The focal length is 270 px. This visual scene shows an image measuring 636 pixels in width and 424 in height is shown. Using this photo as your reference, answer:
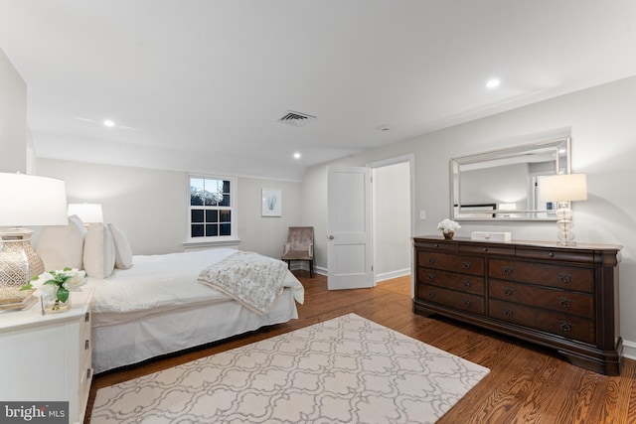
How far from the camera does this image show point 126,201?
439 cm

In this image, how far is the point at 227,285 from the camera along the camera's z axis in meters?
2.59

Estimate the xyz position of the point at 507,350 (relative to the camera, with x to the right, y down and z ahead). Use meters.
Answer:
(1.72, 1.26, 2.46)

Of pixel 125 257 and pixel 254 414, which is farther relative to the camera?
pixel 125 257

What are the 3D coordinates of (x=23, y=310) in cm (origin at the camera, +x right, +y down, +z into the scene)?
(-157, 52, 144)

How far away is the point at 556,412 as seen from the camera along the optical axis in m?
1.68

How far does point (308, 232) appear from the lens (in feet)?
19.4

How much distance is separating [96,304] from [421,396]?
95.4 inches

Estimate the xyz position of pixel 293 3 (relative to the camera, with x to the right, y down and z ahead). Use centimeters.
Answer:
(-13, -115, 150)

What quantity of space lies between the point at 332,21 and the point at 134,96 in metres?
2.09

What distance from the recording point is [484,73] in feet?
7.40

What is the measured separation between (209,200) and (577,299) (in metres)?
5.36

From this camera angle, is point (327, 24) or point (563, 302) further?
point (563, 302)

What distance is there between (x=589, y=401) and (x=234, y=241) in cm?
506

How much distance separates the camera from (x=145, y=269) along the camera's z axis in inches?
103

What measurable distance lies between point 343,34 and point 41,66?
91.3 inches

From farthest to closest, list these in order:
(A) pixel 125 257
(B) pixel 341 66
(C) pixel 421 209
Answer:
(C) pixel 421 209
(A) pixel 125 257
(B) pixel 341 66

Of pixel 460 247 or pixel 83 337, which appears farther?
pixel 460 247

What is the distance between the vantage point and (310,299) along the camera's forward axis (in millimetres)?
3980

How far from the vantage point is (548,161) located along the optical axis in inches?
107

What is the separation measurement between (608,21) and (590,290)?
1.87m

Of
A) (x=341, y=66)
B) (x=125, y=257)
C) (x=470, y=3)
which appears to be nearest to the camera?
(x=470, y=3)

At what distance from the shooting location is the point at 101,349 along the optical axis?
2.07m
